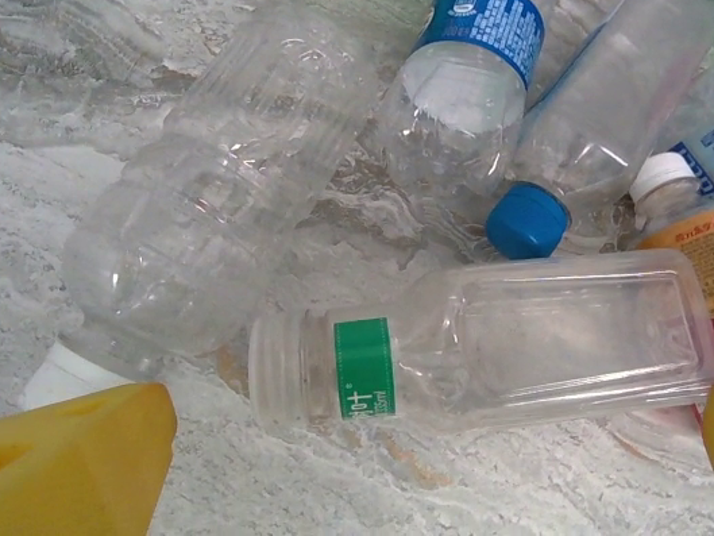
Operator: gripper too close to the green label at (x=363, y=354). which way should it move sideways, left or right?
Robot: right
Operator: If the robot picked up the green label, which way would it have to carry it in the image to reach the blue cap at (x=528, y=222), down or up?
Robot: up
Operator: in this photo, which way does the blue cap at (x=528, y=222) have to slide to end up at the green label: right or left?
Robot: left
Operator: To line up with the gripper, should the white cap at (x=66, y=377) travel right or left across the picture?
Robot: right
